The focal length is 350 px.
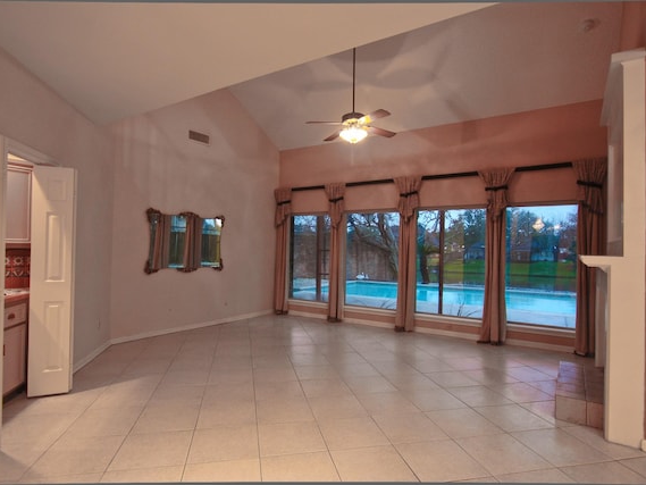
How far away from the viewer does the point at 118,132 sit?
16.2ft

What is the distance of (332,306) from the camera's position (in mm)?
6840

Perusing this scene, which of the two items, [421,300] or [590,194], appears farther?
[421,300]

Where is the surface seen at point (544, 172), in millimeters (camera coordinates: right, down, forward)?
(3273, -1039, 5184)

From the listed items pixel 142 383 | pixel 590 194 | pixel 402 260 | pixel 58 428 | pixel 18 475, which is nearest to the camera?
pixel 18 475

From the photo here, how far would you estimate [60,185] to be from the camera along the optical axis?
10.8 feet

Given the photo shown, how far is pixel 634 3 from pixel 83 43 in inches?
176

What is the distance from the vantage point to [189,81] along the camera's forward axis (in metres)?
3.04

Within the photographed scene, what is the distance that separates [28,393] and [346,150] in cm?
573

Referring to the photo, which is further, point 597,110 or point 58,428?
point 597,110

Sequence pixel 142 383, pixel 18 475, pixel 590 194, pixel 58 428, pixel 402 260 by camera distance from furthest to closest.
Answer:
pixel 402 260
pixel 590 194
pixel 142 383
pixel 58 428
pixel 18 475

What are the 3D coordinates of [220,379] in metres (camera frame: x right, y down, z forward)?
(-1.10, 1.48, 3.75)

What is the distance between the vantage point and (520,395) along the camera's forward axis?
3.44m

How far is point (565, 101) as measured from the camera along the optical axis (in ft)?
16.4

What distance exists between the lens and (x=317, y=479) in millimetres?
2124

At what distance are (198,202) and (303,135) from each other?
8.12 ft

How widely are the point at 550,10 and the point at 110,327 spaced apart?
22.8ft

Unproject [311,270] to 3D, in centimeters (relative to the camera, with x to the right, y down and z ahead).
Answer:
(-24, 61, 743)

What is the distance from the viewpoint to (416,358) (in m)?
4.60

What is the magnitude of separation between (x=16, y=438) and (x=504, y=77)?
21.6ft

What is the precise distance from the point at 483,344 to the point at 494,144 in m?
3.13

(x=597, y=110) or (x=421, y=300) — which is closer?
(x=597, y=110)

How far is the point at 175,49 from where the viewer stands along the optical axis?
255cm
